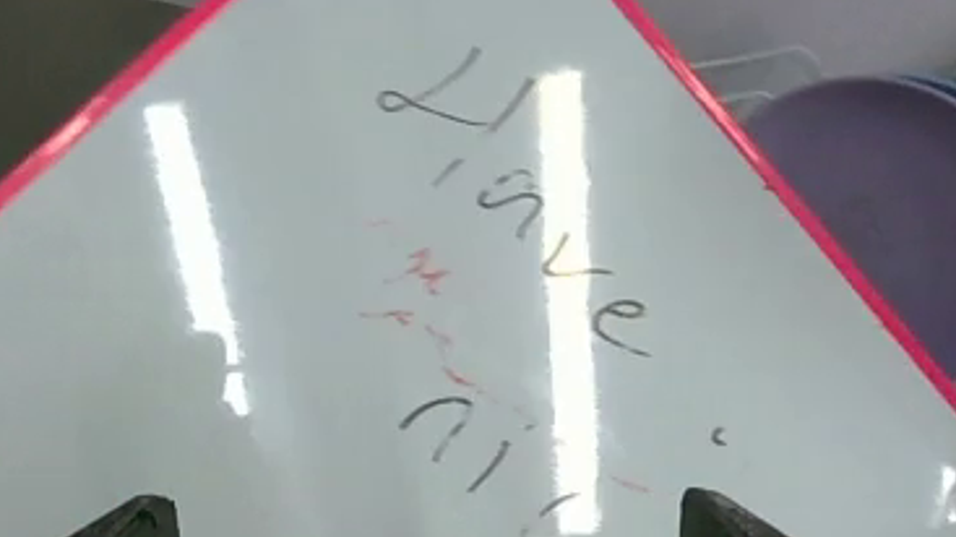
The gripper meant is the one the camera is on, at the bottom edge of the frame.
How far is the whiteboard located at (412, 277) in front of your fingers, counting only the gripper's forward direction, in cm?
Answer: 14.7 centimeters forward.
